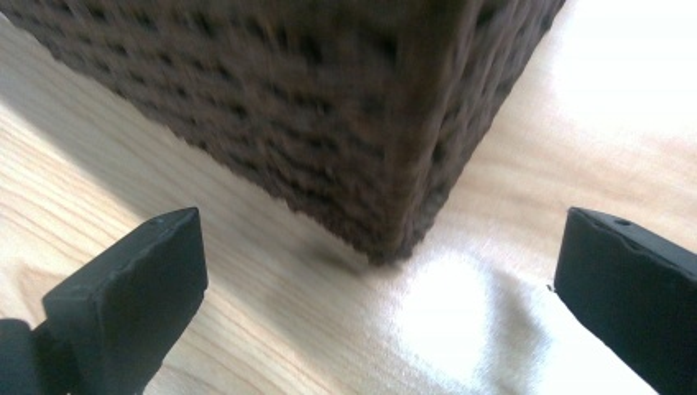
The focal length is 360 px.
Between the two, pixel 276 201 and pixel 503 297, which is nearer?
pixel 503 297

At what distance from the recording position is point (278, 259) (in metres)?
0.120

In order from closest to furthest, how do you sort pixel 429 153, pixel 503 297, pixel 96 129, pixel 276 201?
1. pixel 429 153
2. pixel 503 297
3. pixel 276 201
4. pixel 96 129

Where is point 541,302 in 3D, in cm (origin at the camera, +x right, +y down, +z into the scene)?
(5.9, 3.2, 10.9)

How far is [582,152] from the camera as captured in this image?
5.23 inches

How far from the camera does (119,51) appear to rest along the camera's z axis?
11.3cm

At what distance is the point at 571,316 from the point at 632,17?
15.0 cm

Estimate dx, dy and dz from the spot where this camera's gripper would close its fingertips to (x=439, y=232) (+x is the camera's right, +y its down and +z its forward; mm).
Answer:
(22, 6, 9)

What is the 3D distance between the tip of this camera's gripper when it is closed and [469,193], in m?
0.038

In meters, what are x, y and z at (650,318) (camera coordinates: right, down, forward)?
(0.055, 0.022, 0.064)

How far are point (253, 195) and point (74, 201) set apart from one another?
2.74 inches

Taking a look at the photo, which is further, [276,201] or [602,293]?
[276,201]

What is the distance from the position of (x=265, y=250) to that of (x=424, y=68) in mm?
90

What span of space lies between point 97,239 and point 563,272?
0.147 meters

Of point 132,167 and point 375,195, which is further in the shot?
point 132,167

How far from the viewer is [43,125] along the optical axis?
155mm

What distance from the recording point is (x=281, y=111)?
0.078m

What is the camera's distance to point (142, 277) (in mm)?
63

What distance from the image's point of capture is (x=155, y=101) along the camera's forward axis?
0.430 ft

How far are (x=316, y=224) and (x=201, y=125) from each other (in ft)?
0.169

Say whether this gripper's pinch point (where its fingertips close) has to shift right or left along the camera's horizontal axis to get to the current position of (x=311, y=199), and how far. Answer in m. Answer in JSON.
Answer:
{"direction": "left", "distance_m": 0.020}

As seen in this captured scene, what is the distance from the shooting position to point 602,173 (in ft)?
0.420

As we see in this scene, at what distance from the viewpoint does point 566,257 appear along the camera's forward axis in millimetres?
84

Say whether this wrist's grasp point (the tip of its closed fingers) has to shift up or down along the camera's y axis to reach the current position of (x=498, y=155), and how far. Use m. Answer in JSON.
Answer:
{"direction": "up", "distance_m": 0.022}

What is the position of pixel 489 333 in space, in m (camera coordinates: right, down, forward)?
(0.042, 0.040, 0.105)

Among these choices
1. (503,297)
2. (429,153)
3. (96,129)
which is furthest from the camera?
(96,129)

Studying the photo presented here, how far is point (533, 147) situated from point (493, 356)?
78 mm
